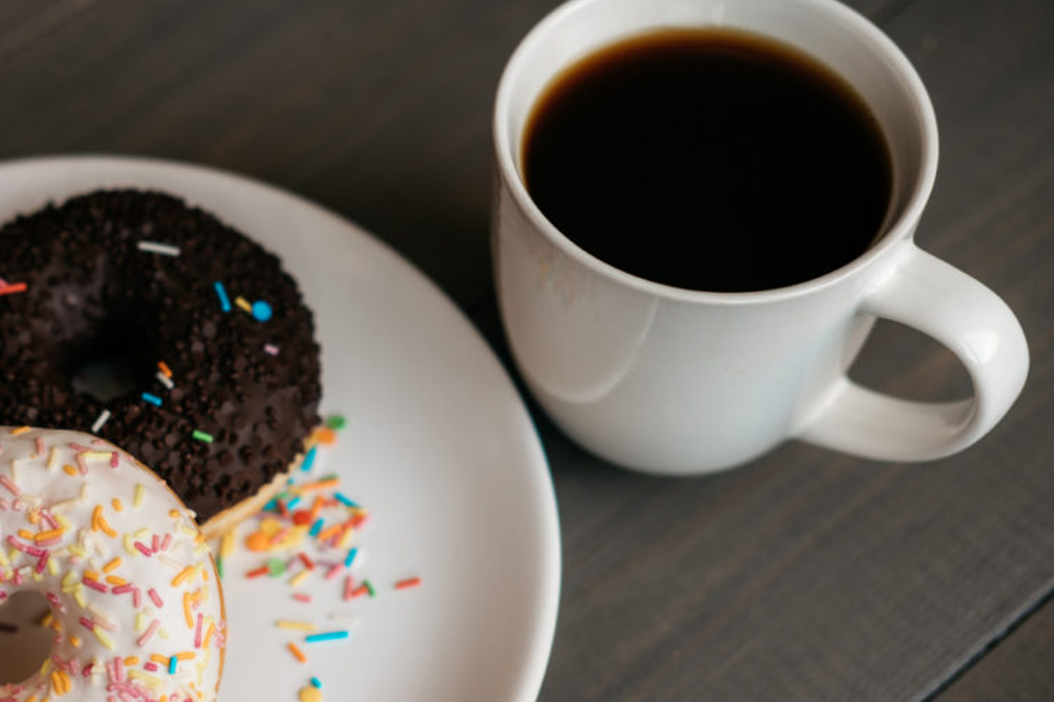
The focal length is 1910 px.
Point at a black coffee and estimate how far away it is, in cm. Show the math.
Position in the image: (709, 161)
Edges: (527, 136), (889, 187)
Apparent size = sqrt((889 - 527)**2 + (187 - 136)**2) = 366 px
Physical size ~ 7.6 cm
Distance = focal length * physical size / apparent size = 1910 * 7.6 / 366 = 39.7 cm
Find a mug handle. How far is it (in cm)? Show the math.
Position in the image: (953, 329)
Edges: (864, 456), (990, 290)
Apparent size = sqrt((990 - 864)**2 + (456 - 290)**2) = 208 px
Physical size ~ 4.0 cm
Distance = focal length * physical size / apparent size = 1910 * 4.0 / 208 = 36.7 cm
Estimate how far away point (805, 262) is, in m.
0.39
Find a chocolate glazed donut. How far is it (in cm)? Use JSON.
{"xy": [138, 328], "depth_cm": 41.8}
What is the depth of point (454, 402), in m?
0.43
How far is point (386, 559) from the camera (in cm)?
41.4
